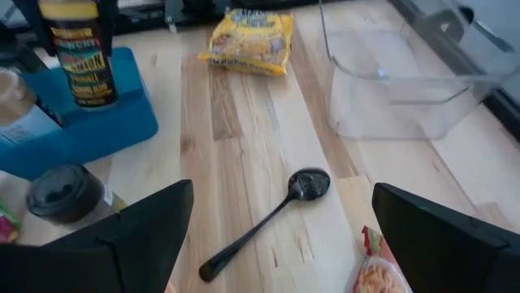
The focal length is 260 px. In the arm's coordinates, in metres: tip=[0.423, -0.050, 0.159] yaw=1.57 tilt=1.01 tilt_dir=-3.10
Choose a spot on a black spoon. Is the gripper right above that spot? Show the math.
Black spoon: at (309, 181)
Going straight down, the gripper lands at: (283, 277)
Offset right in the picture ≈ 0.034 m
Offset up in the picture ≈ 0.096 m
Picture right, in the arm's axes = (cos(yaw), sin(yaw)) = (cos(1.57), sin(1.57)) = (0.001, 1.000)
Picture up, in the arm's axes = (-sin(yaw), cos(yaw)) = (-1.000, 0.001)
Move = offset right * picture right + offset up * picture up = 0.034 * (0.001, 1.000) + 0.096 * (-1.000, 0.001) = (-0.096, 0.034) m
New position = tip + move = (0.423, -0.050) + (-0.096, 0.034) = (0.327, -0.016) m
Length of the move = sqrt((-0.096)^2 + 0.034^2) = 0.102 m
Lined up (within 0.02 m)? 0.102 >= 0.02, so no
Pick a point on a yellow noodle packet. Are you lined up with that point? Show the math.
Yellow noodle packet: at (249, 41)
Going straight down, the gripper lands at: (283, 277)
Offset right in the picture ≈ -0.034 m
Offset up in the picture ≈ 0.306 m
Picture right, in the arm's axes = (cos(yaw), sin(yaw)) = (cos(1.57), sin(1.57)) = (0.001, 1.000)
Picture up, in the arm's axes = (-sin(yaw), cos(yaw)) = (-1.000, 0.001)
Move = offset right * picture right + offset up * picture up = -0.034 * (0.001, 1.000) + 0.306 * (-1.000, 0.001) = (-0.306, -0.034) m
New position = tip + move = (0.423, -0.050) + (-0.306, -0.034) = (0.117, -0.084) m
Length of the move = sqrt((-0.306)^2 + (-0.034)^2) = 0.308 m
Lined up (within 0.02 m)? 0.308 >= 0.02, so no
